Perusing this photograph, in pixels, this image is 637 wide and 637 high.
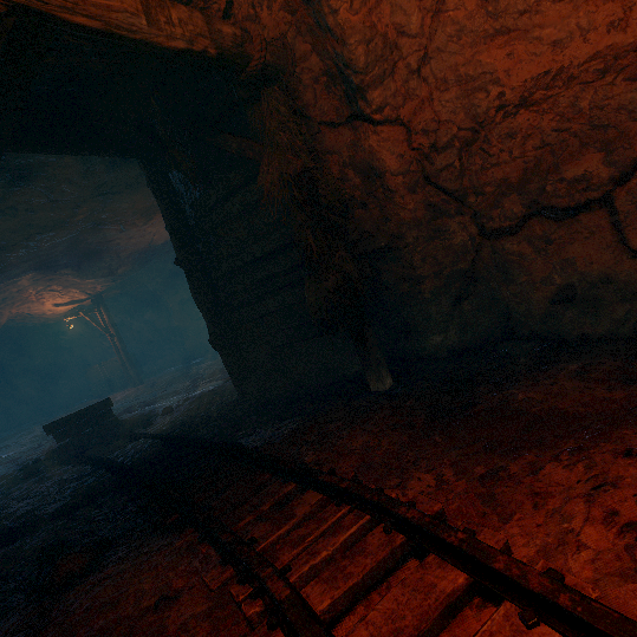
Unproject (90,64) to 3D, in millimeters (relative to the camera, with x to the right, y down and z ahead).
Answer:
(-2459, -2736, 4435)

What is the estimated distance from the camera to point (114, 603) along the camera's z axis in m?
2.20

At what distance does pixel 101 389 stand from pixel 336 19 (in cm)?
2235

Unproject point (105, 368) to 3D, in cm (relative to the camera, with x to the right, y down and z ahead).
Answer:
(-1158, 279, 2120)

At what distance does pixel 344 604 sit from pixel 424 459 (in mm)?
1366

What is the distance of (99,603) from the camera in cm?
225

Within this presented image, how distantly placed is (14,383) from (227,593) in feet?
87.4

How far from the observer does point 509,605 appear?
132 centimetres

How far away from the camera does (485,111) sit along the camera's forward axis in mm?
3660

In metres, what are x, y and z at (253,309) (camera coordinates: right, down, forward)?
(-1.01, -0.13, 6.04)

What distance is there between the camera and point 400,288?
4.92m

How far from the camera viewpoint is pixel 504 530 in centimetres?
182

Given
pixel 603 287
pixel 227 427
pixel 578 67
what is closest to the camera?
pixel 578 67

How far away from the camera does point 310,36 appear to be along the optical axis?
4176mm

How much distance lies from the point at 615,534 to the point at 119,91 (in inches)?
237

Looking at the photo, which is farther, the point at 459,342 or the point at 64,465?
the point at 64,465

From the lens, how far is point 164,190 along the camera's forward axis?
6085mm

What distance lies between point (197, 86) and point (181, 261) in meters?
2.39

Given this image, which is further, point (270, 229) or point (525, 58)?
point (270, 229)

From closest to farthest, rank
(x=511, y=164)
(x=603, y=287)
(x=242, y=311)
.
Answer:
(x=603, y=287) → (x=511, y=164) → (x=242, y=311)

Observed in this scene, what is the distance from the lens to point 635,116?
9.95 ft

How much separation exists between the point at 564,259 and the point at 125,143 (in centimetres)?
575
